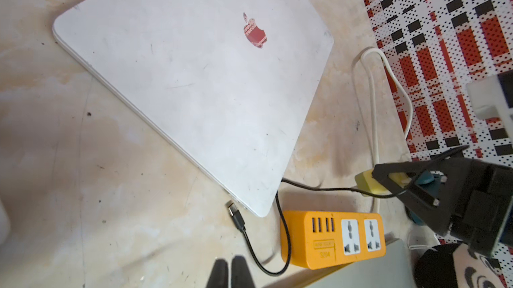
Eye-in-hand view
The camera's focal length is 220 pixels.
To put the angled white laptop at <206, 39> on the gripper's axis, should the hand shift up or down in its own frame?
It's up in the gripper's frame.

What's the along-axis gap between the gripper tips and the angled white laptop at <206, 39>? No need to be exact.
I'd say 16 cm.

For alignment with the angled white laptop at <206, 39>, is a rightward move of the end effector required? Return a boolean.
False

